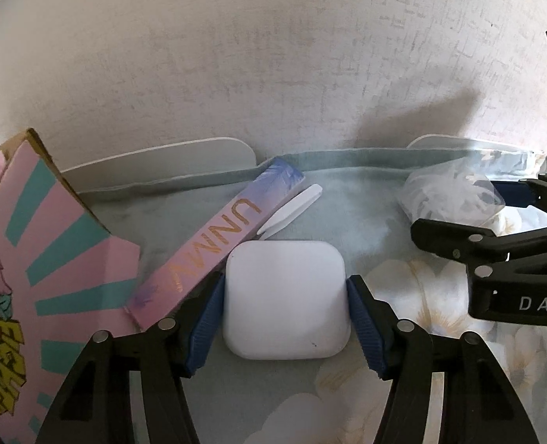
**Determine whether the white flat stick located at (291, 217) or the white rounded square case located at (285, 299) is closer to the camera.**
the white rounded square case

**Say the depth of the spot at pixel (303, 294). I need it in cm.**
11.3 cm

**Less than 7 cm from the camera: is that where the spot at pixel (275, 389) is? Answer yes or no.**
no

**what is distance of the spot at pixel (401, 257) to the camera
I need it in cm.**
14.9 cm

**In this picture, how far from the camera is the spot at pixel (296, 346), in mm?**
102 mm

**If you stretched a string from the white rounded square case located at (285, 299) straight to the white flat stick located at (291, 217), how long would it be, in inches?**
2.5 in

